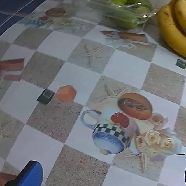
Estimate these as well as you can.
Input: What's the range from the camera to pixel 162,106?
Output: 24.5 cm
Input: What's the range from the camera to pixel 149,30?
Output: 34.6 cm
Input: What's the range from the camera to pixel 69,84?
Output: 26.9 cm
